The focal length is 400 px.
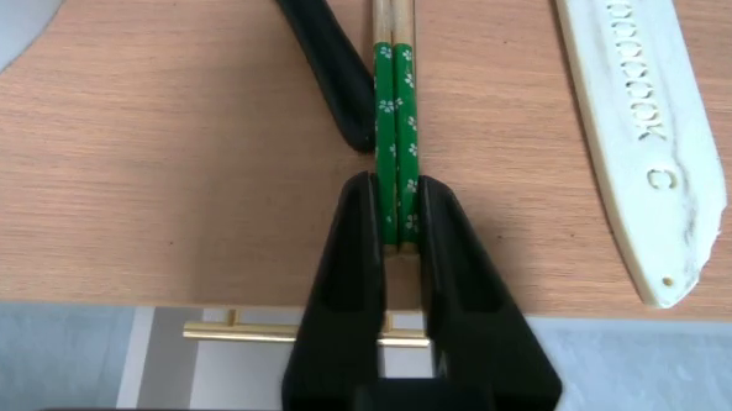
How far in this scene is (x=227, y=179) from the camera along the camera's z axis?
148mm

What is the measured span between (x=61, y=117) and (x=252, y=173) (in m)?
0.076

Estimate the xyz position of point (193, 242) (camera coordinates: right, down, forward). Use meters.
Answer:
(-0.061, 0.013, 0.142)

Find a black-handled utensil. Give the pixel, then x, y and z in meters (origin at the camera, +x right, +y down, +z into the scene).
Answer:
(325, 63), at (-0.015, -0.053, 0.151)

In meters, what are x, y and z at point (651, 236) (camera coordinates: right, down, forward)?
(0.102, 0.011, 0.144)

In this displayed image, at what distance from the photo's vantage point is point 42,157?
0.147m

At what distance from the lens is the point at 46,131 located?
0.149 meters

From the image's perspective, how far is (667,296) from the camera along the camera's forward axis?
0.137m

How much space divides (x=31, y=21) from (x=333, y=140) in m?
0.124

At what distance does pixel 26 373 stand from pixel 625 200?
3.615ft

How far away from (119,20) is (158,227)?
88mm

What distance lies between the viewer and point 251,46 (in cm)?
16.2

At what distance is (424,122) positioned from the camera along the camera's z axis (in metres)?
0.160

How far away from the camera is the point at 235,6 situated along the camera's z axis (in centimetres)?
16.5

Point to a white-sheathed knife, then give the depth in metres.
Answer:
(646, 138), 0.155 metres

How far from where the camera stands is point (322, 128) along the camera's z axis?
154 mm
